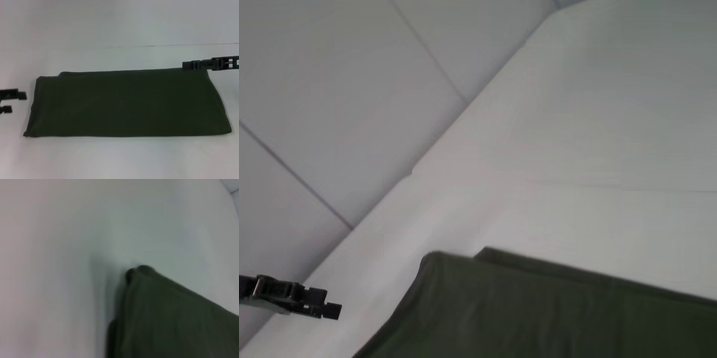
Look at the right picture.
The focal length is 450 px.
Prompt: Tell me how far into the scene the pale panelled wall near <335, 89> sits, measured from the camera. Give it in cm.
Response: ~84.7 cm

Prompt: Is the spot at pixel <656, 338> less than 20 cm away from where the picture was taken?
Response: no

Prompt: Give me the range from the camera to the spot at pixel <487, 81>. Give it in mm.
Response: ~1045 mm

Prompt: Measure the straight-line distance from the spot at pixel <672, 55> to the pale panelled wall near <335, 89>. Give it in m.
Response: ~0.578 m

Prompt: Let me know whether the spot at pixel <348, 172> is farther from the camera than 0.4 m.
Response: yes

